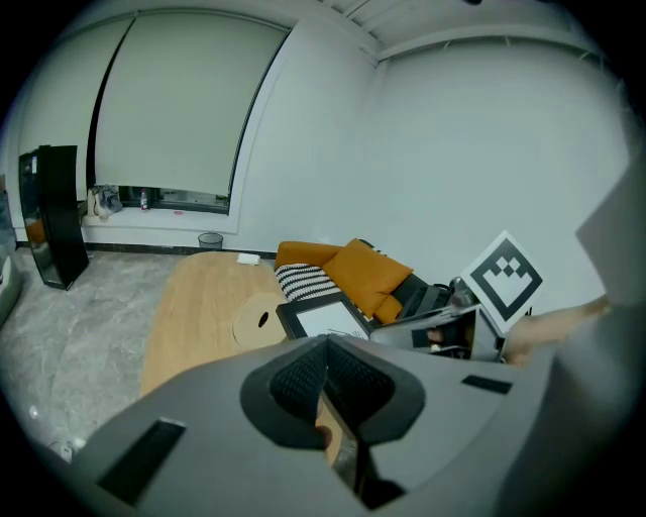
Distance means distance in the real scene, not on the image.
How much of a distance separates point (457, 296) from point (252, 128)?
1674 mm

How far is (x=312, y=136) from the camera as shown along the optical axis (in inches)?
49.41

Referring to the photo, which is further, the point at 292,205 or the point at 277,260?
the point at 292,205

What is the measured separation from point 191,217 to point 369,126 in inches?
78.75

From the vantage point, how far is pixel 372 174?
1203mm

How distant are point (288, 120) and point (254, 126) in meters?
0.311

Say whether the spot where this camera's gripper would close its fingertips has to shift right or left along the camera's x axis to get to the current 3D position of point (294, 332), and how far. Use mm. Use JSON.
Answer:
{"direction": "left", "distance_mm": 37}

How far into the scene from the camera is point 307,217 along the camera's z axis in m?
1.646

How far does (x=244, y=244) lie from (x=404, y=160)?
166.7cm

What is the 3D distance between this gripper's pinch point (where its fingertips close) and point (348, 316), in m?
0.094

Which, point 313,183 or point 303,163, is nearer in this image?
point 303,163

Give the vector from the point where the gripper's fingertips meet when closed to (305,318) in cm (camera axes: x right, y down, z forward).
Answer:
(-2.8, 1.1, 5.1)

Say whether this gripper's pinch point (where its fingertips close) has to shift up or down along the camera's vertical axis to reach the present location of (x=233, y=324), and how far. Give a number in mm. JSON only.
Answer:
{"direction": "down", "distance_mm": 122}

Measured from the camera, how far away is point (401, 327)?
14.6 centimetres

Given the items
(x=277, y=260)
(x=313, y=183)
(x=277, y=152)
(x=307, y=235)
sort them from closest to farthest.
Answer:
(x=277, y=260) < (x=277, y=152) < (x=313, y=183) < (x=307, y=235)

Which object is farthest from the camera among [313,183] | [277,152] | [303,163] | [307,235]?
[307,235]

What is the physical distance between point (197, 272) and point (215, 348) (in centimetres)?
40.3

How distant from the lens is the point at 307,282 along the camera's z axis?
937 millimetres

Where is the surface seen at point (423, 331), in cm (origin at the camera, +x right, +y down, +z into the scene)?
(9.7, 7.0, 12.5)

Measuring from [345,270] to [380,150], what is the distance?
109.7cm

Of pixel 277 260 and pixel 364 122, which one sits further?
pixel 364 122

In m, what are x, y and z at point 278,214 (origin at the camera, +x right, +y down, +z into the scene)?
(-0.473, -0.471, 1.508)

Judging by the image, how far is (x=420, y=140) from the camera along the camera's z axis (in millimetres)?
844

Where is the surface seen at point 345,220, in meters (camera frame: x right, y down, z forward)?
(0.217, -0.389, 1.470)

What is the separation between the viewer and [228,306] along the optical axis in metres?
0.501

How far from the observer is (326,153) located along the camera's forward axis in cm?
138.4

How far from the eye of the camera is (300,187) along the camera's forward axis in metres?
1.460
